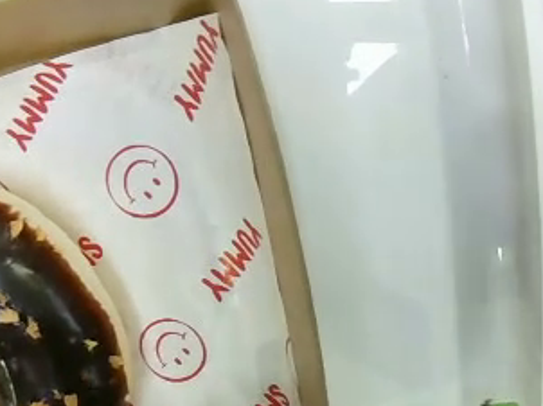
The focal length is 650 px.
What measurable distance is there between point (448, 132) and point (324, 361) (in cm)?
6.4

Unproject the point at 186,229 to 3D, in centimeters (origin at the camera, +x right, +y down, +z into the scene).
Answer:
(-2.0, 0.6, 15.3)

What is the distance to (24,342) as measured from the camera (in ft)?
0.43

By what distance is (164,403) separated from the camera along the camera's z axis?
0.545 feet

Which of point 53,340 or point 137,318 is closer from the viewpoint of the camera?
point 53,340

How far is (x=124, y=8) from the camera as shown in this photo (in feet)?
0.43

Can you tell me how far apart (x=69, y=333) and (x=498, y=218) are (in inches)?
3.96

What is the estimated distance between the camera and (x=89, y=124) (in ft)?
0.48

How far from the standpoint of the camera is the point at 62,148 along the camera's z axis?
15.0cm

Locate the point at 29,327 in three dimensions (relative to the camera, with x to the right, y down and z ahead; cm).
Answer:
(-5.2, 2.6, 13.0)

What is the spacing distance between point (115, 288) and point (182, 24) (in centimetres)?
6.7

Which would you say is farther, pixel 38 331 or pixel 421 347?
pixel 421 347

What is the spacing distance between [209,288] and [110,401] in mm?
36

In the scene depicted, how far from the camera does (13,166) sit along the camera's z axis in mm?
152

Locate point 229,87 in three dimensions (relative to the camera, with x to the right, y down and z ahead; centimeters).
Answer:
(-0.9, -2.5, 14.1)

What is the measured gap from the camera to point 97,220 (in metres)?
0.15

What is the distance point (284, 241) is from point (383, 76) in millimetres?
43

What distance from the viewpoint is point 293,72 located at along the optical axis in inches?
5.57

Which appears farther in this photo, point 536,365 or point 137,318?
point 137,318

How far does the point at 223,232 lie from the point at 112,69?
46mm

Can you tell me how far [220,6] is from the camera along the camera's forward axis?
5.29 inches
